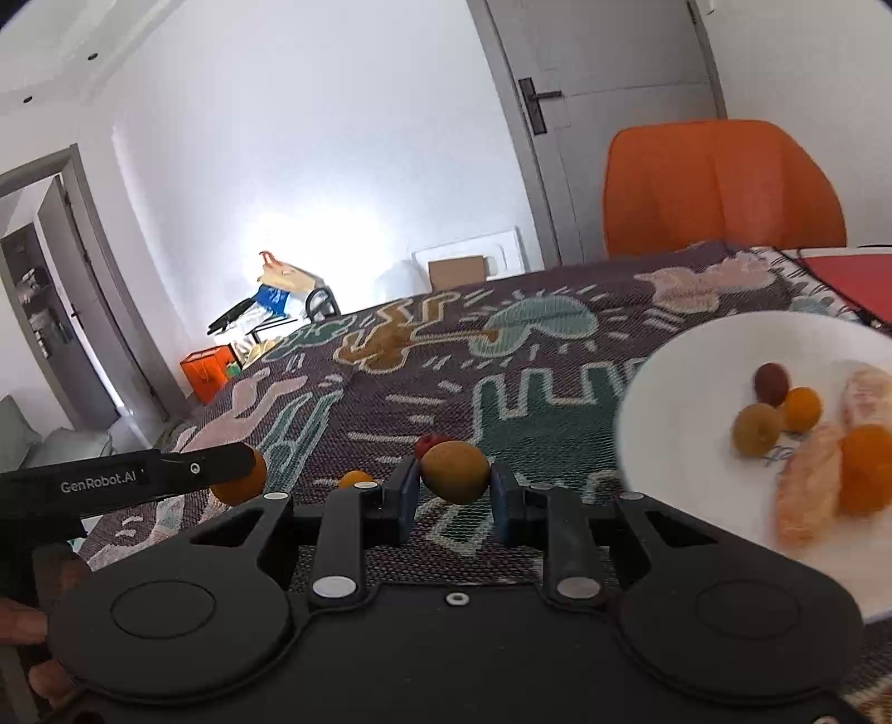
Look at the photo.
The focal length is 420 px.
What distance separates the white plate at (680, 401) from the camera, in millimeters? 202 millimeters
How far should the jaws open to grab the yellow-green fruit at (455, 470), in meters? 0.020 meters
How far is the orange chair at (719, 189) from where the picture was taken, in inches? 23.3 inches
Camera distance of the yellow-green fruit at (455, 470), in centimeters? 12.0 centimeters
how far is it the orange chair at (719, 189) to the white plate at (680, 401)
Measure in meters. 0.625 meters
